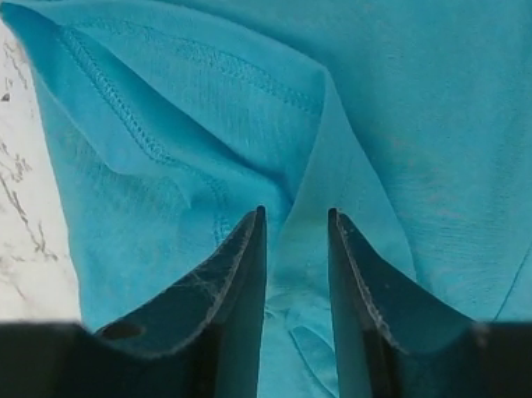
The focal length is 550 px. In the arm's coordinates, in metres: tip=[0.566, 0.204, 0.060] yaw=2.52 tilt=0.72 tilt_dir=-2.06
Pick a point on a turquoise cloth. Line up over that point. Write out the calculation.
Turquoise cloth: at (451, 28)
Going straight down, the gripper lands at: (304, 203)
Offset right in the picture ≈ 0.045 m
Offset up in the picture ≈ 0.054 m
Picture right, in the arm's axes = (cos(yaw), sin(yaw)) = (cos(2.52), sin(2.52)) = (-0.813, 0.582)
Picture up, in the arm's axes = (-sin(yaw), cos(yaw)) = (-0.582, -0.813)
Move = offset right × picture right + offset up × picture up = 0.045 × (-0.813, 0.582) + 0.054 × (-0.582, -0.813) = (-0.068, -0.018) m
Goal = tip + move = (0.566, 0.204) + (-0.068, -0.018) = (0.498, 0.186) m
Length of the move = √((-0.068)² + (-0.018)²) = 0.070 m
Already lined up (within 0.02 m)? 0.070 ≥ 0.02, so no
